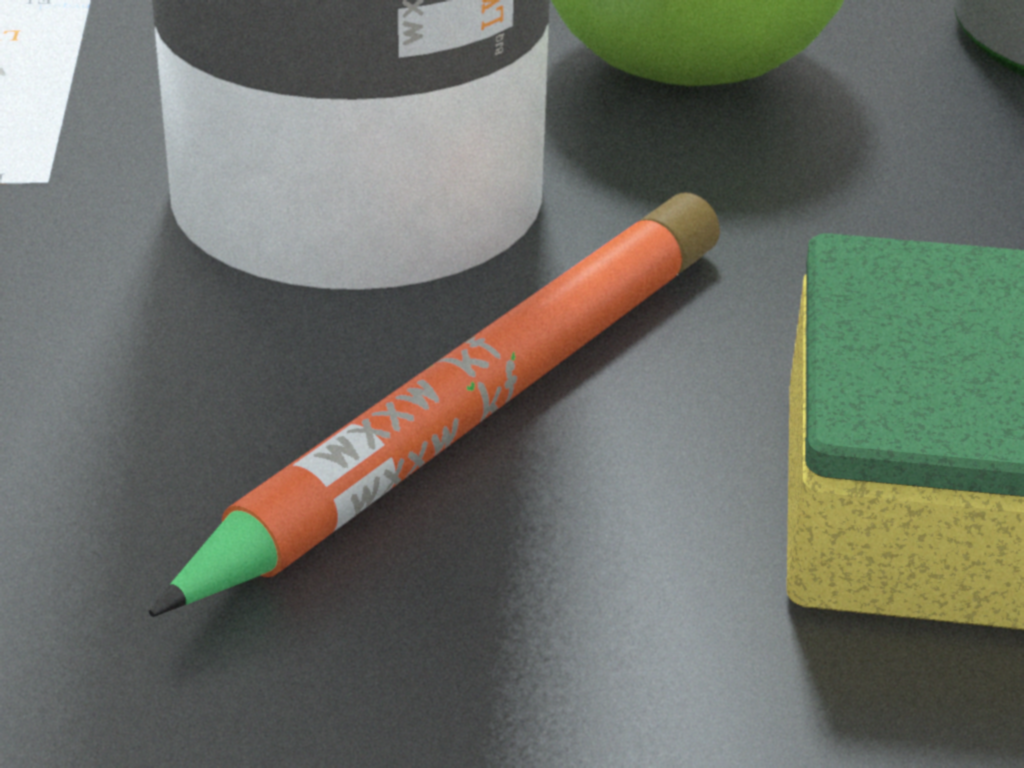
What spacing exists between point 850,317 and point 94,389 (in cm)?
13.1

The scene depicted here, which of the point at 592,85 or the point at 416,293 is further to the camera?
the point at 592,85

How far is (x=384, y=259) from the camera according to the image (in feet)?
1.182

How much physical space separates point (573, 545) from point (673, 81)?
0.495 ft

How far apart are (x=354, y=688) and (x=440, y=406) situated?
0.185 ft

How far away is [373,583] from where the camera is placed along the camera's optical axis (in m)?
0.296

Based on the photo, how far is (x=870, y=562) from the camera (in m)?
0.285

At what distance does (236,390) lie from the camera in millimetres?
336

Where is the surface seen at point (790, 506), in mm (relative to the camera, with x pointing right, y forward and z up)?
(44, 303, -19)

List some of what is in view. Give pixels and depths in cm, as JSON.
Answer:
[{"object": "marker", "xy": [442, 403], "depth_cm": 31.6}]

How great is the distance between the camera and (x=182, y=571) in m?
0.285

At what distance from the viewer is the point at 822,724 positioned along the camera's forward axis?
274 mm

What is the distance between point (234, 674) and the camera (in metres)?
0.279

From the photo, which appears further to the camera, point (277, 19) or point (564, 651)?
point (277, 19)

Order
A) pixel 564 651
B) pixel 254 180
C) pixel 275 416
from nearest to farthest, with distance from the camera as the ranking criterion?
pixel 564 651
pixel 275 416
pixel 254 180

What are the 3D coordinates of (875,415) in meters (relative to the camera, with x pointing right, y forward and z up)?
(0.053, 0.280, -0.005)

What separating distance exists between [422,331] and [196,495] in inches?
2.36

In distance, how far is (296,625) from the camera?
0.288m
